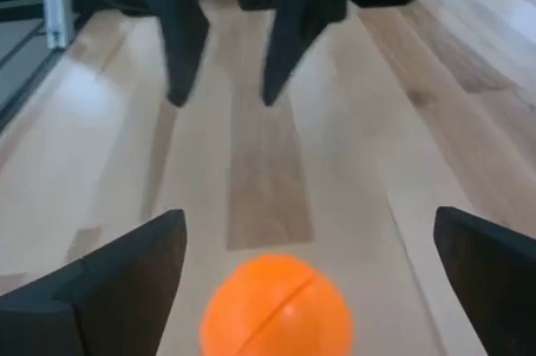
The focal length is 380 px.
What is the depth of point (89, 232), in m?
0.213
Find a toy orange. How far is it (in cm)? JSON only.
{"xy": [278, 321], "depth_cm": 11.5}
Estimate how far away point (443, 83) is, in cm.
29.4
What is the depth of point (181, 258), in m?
0.101
